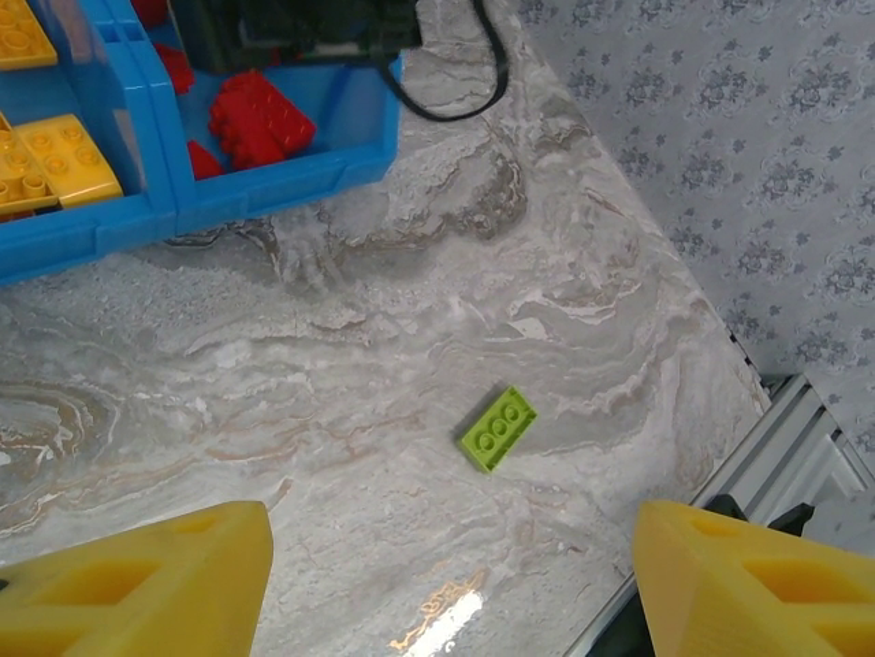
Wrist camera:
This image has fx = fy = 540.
Input: Hey, can you tell whether the lime green lego seen at (x=502, y=424) is left or right of the gripper in this picture?
Output: right
Input: Does the red lego seen at (x=205, y=164) have to shift right or left so it's in the horizontal middle of the photo?
Output: right
Input: For reaching the red lego seen at (x=205, y=164), does the lime green lego seen at (x=502, y=424) go up or down in the picture?
Output: up
